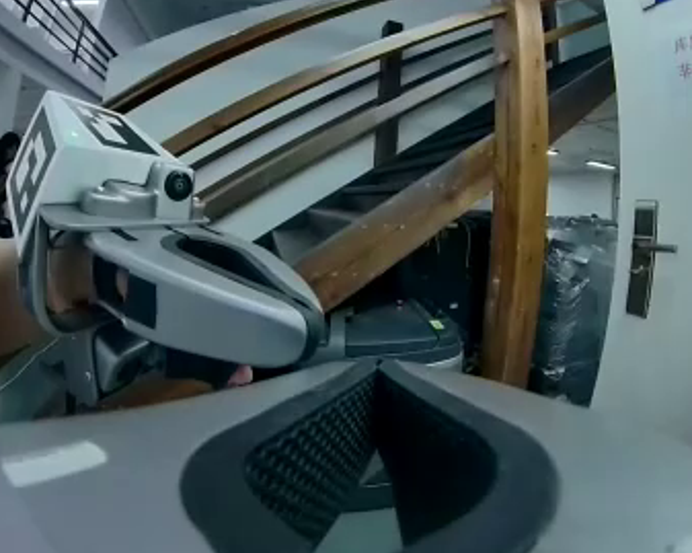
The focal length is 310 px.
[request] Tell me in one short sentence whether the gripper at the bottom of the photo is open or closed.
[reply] The gripper at the bottom looks closed, with its tips meeting.
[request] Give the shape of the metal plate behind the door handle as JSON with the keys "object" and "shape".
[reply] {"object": "metal plate behind the door handle", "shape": "rectangular"}
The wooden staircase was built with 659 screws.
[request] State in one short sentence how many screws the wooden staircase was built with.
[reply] The wooden staircase was built with 659 screws.
[request] which of point [358, 40] and point [551, 373] does the camera see from farther away
[reply] Point [358, 40]
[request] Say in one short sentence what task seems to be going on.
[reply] Someone seems to be moving hand-held grippers around near a wooden staircase, with no object clearly being handled.
[request] Depth of point [161, 48] from the viewer?
[reply] 6.1 ft
[request] In terms of distance to the camera, which is greater: point [600, 340] or the lock plate at [639, 255]?
[reply] Point [600, 340]
